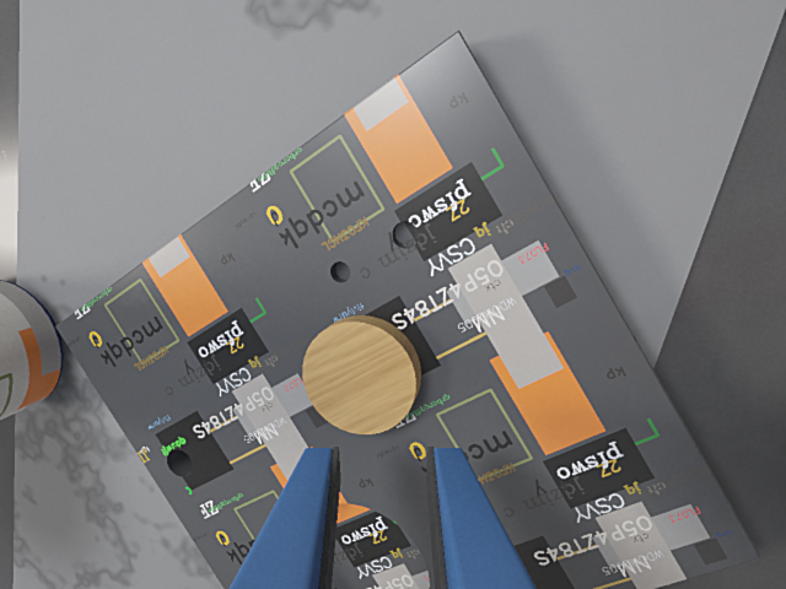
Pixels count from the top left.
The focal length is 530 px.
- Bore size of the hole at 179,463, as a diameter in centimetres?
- 1.1 cm
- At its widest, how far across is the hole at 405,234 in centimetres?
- 0.8 cm
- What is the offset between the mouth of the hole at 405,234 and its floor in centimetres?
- 0.3 cm
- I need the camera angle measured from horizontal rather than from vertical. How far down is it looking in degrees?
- 71 deg
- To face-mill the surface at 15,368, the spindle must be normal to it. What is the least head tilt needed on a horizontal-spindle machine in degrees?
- 0 deg
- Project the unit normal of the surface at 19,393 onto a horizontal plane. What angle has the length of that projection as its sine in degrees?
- 90 deg
